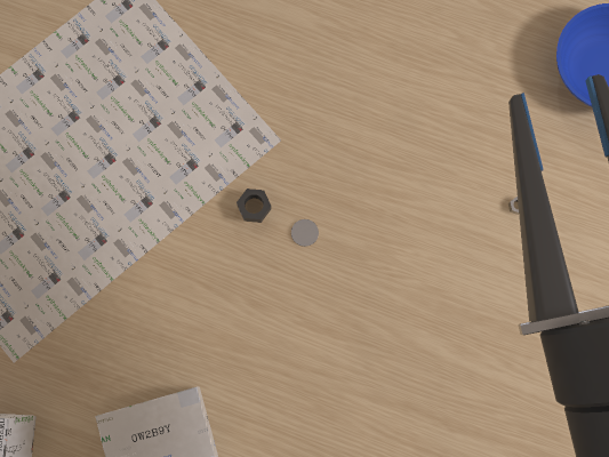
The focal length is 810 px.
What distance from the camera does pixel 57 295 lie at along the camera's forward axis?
675 millimetres

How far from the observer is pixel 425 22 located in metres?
0.736

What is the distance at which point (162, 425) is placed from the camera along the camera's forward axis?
63.1 centimetres

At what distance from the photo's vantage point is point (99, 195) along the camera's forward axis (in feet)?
2.276

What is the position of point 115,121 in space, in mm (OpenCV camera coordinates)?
(-166, -94, 708)

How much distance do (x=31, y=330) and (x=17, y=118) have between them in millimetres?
189

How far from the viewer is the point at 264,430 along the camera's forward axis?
0.660 m

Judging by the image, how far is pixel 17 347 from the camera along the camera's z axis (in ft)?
2.183

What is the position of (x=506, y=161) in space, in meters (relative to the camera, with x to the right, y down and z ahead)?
(0.175, -0.058, 0.714)

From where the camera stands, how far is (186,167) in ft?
2.302

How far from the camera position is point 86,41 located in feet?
2.366

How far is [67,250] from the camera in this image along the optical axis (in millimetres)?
683

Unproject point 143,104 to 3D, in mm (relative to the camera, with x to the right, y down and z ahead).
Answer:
(-142, -109, 712)

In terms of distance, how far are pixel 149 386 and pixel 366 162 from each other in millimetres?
267
